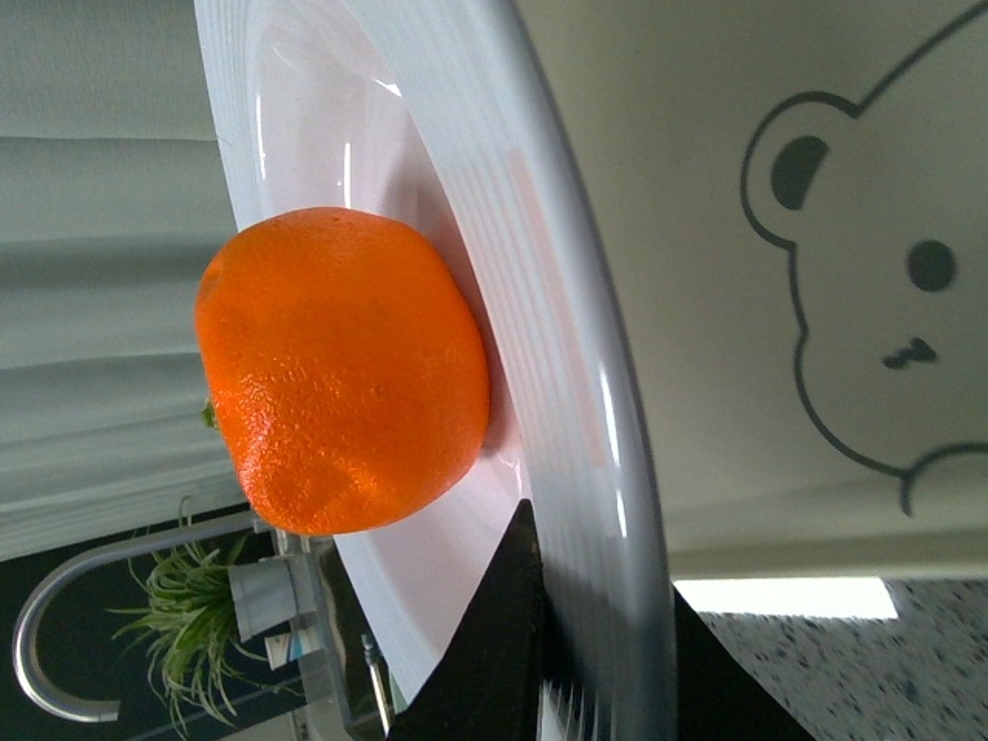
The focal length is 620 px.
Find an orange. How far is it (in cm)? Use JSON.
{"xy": [348, 382], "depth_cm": 11.6}
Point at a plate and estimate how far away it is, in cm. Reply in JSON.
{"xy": [386, 139], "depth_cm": 14.6}
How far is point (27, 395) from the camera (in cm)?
61.1
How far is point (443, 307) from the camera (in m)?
0.127
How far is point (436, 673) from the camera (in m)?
0.064
